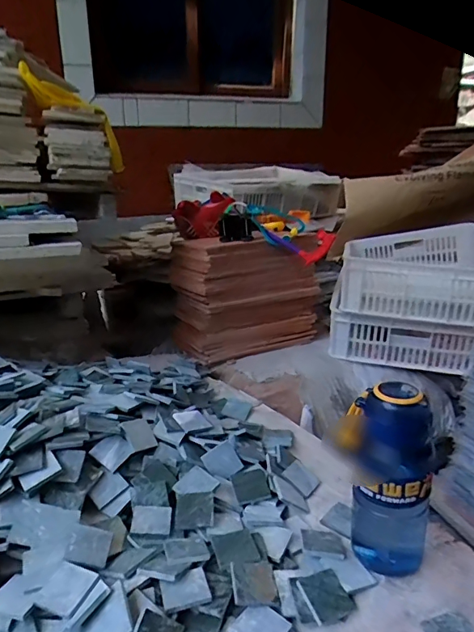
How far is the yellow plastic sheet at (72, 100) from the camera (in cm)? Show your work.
Endpoints: (18, 63), (121, 154)
Real size ~ 27.3 cm
Size in the image = sqrt((121 - 18)**2 + (154 - 63)**2) = 137 px
Focal length ~ 460 px
Depth = focal length * real size / size in the image = 460 * 27.3 / 137 = 91.7 cm
